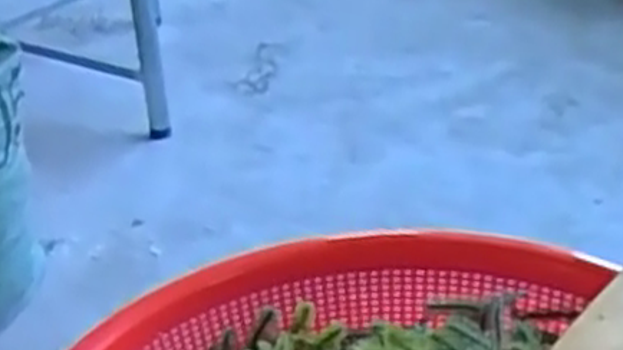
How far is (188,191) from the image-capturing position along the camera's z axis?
6.127 ft

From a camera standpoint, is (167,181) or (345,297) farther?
(167,181)

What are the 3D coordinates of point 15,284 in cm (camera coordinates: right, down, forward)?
(-43.5, 16.1, 151.0)

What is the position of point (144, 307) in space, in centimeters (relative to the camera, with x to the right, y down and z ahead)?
(-10.5, 8.4, 65.1)

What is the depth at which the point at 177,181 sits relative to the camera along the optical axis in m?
1.92

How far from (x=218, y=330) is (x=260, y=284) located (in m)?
0.04

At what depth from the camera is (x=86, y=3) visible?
2456 millimetres

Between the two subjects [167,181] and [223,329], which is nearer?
[223,329]

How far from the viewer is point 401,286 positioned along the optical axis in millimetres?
702

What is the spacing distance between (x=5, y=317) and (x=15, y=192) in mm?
192

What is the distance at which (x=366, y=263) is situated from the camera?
713mm

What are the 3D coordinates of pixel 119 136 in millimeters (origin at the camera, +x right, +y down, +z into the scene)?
(-394, -78, 2136)

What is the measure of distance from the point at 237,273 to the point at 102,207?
4.271 ft

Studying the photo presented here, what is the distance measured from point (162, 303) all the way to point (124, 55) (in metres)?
1.77

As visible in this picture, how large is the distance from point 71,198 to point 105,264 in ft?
0.98

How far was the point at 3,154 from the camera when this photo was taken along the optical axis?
1.43 m

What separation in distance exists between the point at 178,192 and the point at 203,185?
0.154 feet

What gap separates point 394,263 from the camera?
0.71 meters

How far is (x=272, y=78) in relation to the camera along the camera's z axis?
7.574 ft

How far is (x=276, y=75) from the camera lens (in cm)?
234.0
